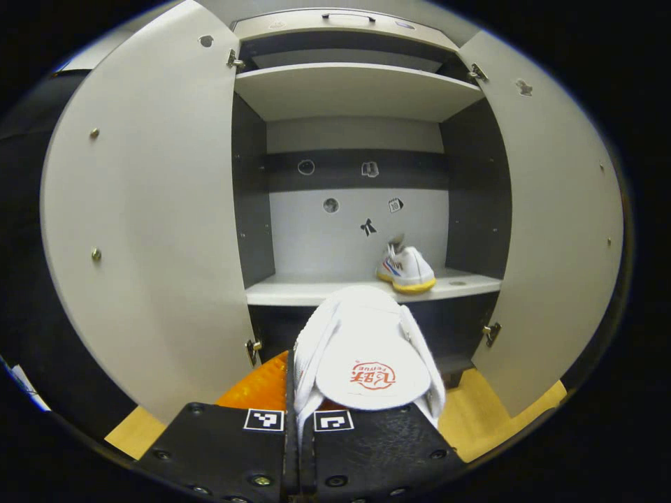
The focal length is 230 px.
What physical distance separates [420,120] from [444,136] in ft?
0.30

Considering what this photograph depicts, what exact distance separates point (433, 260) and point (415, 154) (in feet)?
1.12

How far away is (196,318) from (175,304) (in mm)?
43

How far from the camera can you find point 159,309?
0.15 metres

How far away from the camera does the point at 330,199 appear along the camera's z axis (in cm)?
57.0

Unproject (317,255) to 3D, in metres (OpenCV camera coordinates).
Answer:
(-0.048, 0.012, 0.606)

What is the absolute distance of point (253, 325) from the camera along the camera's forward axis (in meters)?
0.38

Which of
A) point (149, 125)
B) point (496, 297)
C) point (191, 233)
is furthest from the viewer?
point (496, 297)

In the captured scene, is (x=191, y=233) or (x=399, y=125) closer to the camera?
(x=191, y=233)

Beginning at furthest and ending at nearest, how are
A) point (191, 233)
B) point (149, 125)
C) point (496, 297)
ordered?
point (496, 297)
point (191, 233)
point (149, 125)

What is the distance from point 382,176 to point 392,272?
1.072 ft

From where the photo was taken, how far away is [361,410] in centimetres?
7.2

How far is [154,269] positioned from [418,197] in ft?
1.96

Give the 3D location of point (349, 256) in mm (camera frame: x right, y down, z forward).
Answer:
(39, 14, 606)

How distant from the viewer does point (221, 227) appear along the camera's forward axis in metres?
0.28

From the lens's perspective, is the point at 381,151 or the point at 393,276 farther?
the point at 381,151

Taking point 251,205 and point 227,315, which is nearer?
point 227,315

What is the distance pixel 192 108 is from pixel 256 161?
0.897ft

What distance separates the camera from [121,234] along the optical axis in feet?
0.37

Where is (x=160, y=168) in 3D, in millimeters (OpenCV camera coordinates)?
(-164, -93, 151)

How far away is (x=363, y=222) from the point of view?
58.4 cm

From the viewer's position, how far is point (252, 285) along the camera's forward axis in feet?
1.35

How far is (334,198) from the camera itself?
0.57m
